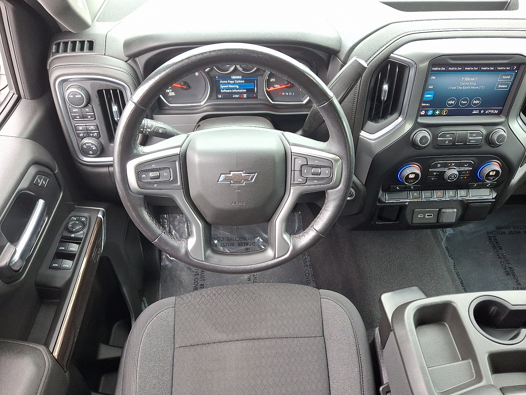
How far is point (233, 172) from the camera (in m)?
0.587
